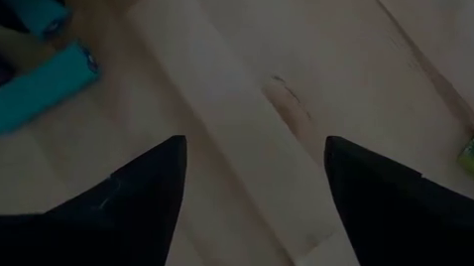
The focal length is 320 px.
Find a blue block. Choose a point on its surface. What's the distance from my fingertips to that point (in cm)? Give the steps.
Where the fingertips would meet: pixel (258, 147), depth ~ 10.9 cm
Blue block: pixel (39, 89), depth ~ 19.6 cm
Ahead = object depth - fingertip depth = 19.6 - 10.9 = 8.7 cm
Right of the fingertips ~ -12.6 cm
Down from the fingertips ~ -2.0 cm
Distance = sqrt(ahead**2 + right**2 + down**2) = sqrt(8.7**2 + (-12.6)**2 + (-2.0)**2) = 15.4 cm
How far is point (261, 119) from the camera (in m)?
0.200
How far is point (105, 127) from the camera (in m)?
0.207
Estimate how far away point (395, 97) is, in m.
0.195
